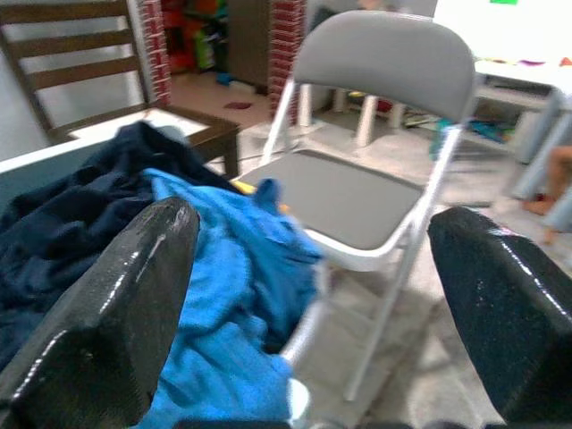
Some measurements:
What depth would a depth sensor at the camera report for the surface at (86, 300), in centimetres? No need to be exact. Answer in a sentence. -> The distance between the camera and the surface at (86, 300) comes out to 6 cm.
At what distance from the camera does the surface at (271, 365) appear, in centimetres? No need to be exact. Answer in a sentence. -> The estimated depth of the surface at (271, 365) from the camera is 24 cm.
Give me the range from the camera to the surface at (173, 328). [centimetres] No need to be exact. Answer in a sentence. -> Measured from the camera, the surface at (173, 328) is 9 cm away.
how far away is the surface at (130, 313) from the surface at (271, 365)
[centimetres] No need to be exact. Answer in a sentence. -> The distance of the surface at (271, 365) from the surface at (130, 313) is about 20 cm.
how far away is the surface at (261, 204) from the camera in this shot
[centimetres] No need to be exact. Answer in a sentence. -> The surface at (261, 204) lies at roughly 33 cm from the camera.
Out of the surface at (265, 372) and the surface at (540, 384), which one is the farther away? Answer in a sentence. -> When the surface at (265, 372) and the surface at (540, 384) are compared by camera distance, the farther is the surface at (265, 372).
